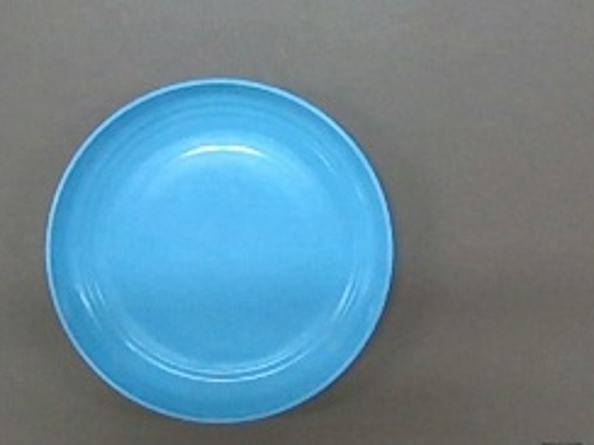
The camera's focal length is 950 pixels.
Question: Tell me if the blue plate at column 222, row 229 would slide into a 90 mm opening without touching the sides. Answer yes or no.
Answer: no

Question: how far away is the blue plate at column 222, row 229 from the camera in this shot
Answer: approx. 554 mm

